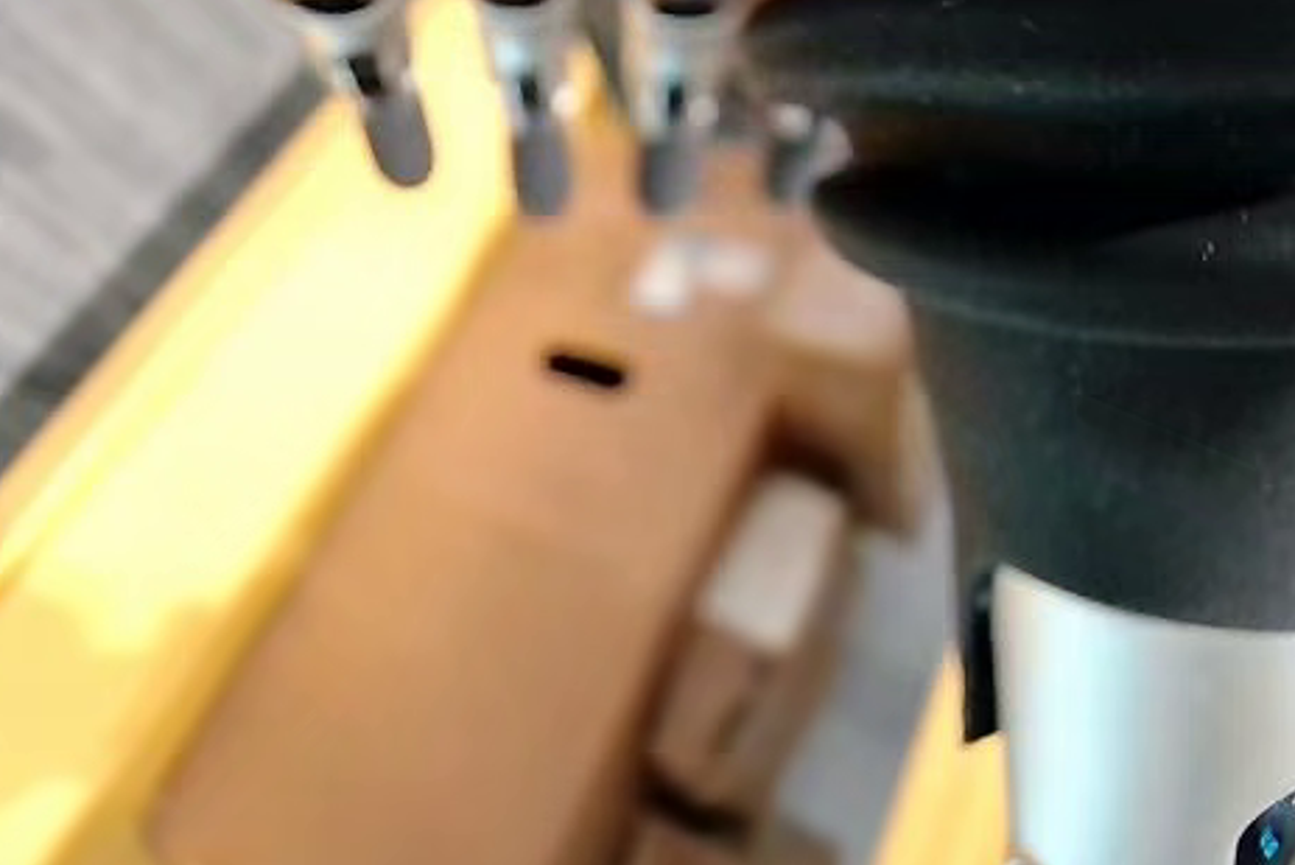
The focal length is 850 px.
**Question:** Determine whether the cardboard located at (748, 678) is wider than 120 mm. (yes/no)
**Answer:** no

